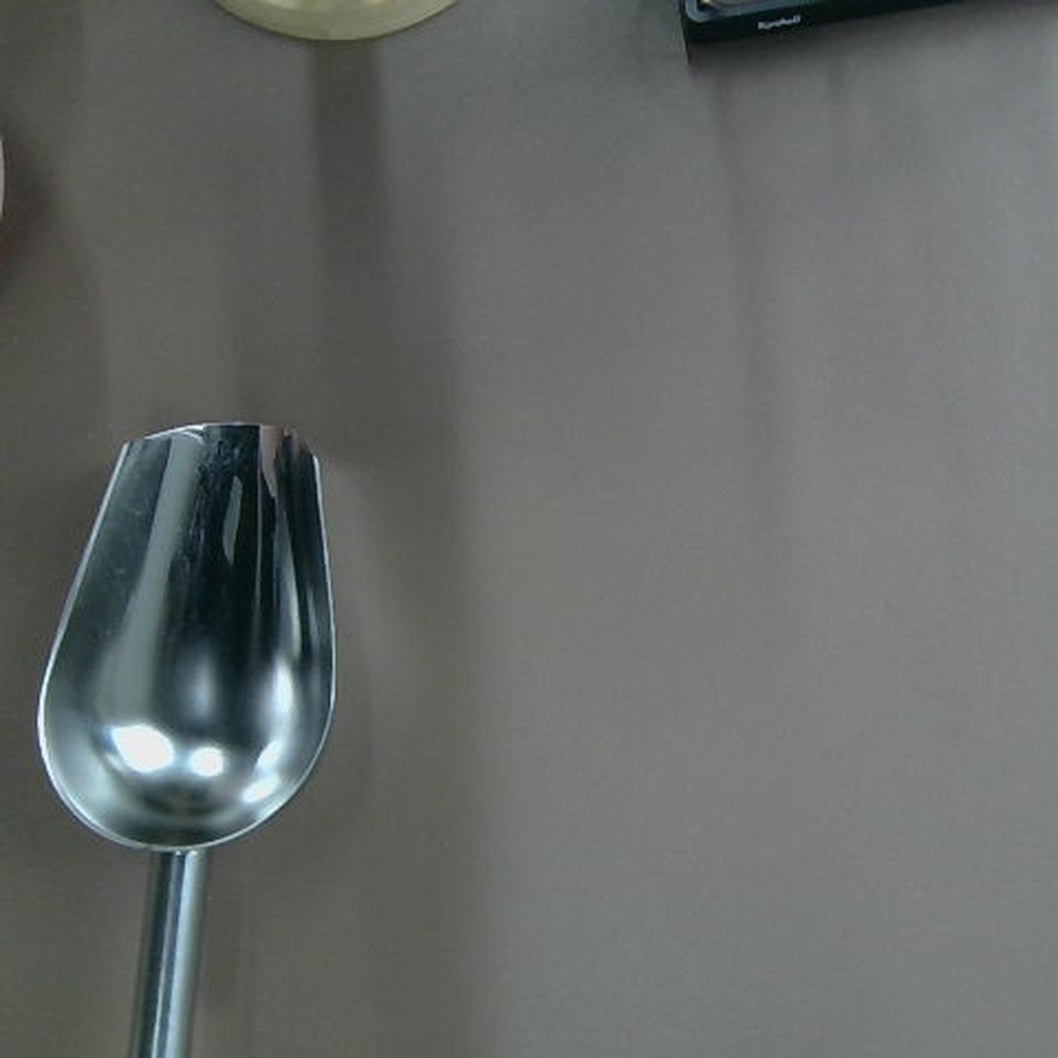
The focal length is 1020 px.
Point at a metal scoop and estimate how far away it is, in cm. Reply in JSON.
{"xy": [192, 640], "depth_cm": 34.2}
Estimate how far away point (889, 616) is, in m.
0.374
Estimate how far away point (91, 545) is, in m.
0.350
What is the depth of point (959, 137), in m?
0.374
